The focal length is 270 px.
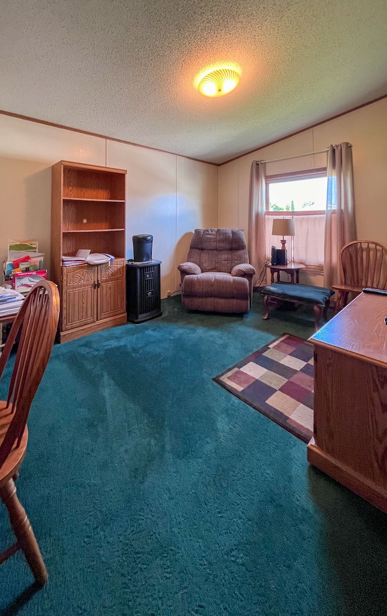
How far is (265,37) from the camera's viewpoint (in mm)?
2025

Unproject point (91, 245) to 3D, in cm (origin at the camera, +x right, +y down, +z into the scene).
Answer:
(-128, -78, 338)

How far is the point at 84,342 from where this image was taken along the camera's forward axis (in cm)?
276

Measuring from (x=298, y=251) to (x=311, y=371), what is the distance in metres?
2.50

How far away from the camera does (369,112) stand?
3270 mm

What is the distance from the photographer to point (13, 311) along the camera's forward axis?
165 centimetres

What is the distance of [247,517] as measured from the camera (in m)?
1.11

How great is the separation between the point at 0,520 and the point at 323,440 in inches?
56.6

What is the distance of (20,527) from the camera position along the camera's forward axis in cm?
84

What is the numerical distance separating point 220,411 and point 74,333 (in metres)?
1.84

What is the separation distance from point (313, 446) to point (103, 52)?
2.92m

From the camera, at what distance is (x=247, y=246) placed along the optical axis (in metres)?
4.65

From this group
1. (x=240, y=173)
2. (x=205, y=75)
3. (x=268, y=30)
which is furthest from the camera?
(x=240, y=173)

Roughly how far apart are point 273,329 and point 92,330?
80.4 inches

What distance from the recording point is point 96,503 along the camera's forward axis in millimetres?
1166

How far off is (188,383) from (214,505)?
3.08 feet

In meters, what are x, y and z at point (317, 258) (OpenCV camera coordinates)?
(1.84, -0.74, 4.00)

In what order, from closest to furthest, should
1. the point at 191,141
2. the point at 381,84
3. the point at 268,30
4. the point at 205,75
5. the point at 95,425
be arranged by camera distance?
the point at 95,425 → the point at 268,30 → the point at 205,75 → the point at 381,84 → the point at 191,141

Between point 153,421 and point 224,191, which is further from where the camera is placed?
point 224,191

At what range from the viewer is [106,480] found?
1.27m

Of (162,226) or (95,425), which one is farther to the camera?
(162,226)

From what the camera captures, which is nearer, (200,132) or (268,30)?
(268,30)

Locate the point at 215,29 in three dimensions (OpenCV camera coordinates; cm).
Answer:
(15, -195, 188)
